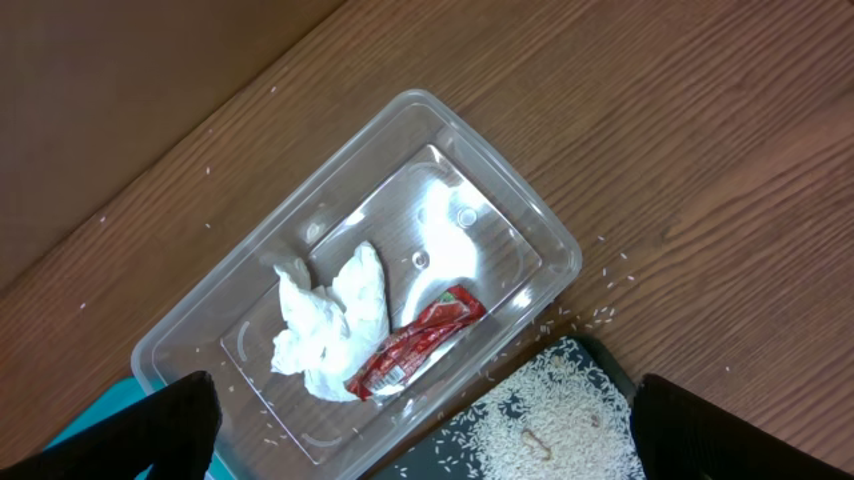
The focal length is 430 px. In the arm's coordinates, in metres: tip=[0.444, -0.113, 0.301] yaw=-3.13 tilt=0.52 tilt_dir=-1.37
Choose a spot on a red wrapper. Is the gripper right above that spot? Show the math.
Red wrapper: at (455, 311)
Going straight down, the gripper lands at: (460, 303)
Offset right in the image: about -0.004 m
Offset up in the image: about -0.007 m
Image right, in the arm's axes = (cos(yaw), sin(yaw)) = (cos(-3.13), sin(-3.13)) = (-1.000, -0.012)
Image up, in the arm's axes = (-sin(yaw), cos(yaw)) = (0.012, -1.000)
Move = offset right * image right + offset up * image up = -0.004 * (-1.000, -0.012) + (-0.007) * (0.012, -1.000) = (0.004, 0.007) m
Target = tip + move = (0.444, -0.113) + (0.004, 0.007) = (0.448, -0.106) m
Distance to move = sqrt(0.004^2 + 0.007^2) = 0.008 m
Lined up (within 0.02 m)? 0.008 < 0.02, so yes
